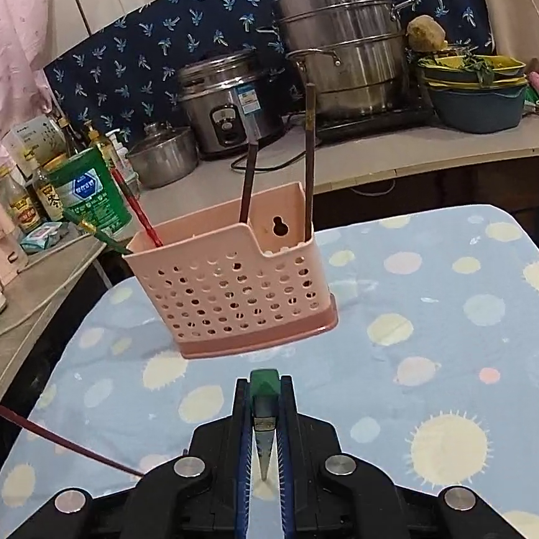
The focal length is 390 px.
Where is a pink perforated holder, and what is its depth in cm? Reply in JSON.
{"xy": [230, 286], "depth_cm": 37.3}
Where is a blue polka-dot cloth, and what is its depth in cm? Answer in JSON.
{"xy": [461, 365], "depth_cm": 30.8}
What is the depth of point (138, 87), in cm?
108.6
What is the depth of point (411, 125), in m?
0.760
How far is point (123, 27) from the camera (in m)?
0.937
